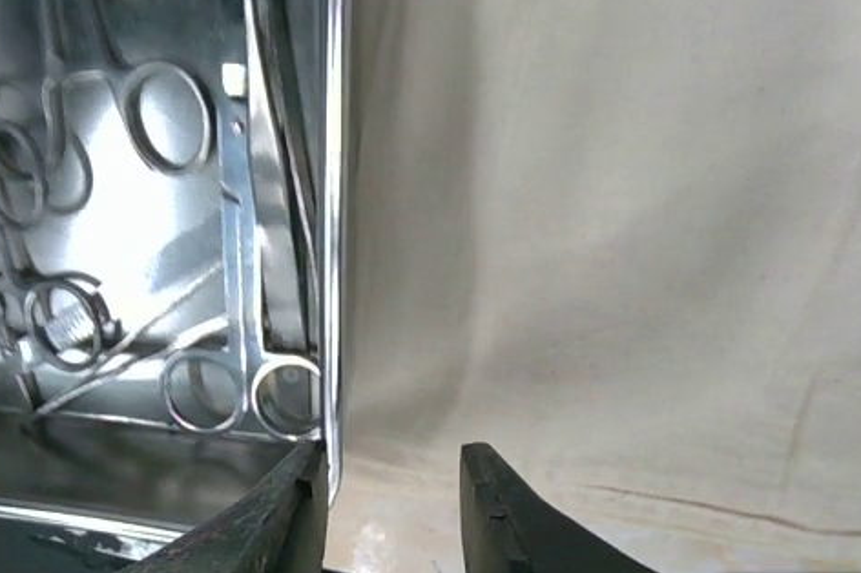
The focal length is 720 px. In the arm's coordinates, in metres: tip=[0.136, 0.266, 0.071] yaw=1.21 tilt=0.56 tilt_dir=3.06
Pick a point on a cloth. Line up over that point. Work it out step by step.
Cloth: pixel (675, 223)
Spot straight below the gripper: (433, 367)
Error right in the picture ≈ 0.061 m
Error up in the picture ≈ 0.043 m
Picture right, in the arm's axes = (cos(yaw), sin(yaw)) = (cos(1.21), sin(1.21)) = (0.353, 0.936)
Picture up, in the arm's axes = (-sin(yaw), cos(yaw)) = (-0.936, 0.353)
Move = error right × picture right + error up × picture up = 0.061 × (0.353, 0.936) + 0.043 × (-0.936, 0.353) = (-0.019, 0.072) m
Target = tip + move = (0.136, 0.266) + (-0.019, 0.072) = (0.117, 0.338) m
Distance to move = √((-0.019)² + 0.072²) = 0.074 m
Lined up already (within 0.02 m)? 0.074 ≥ 0.02, so no
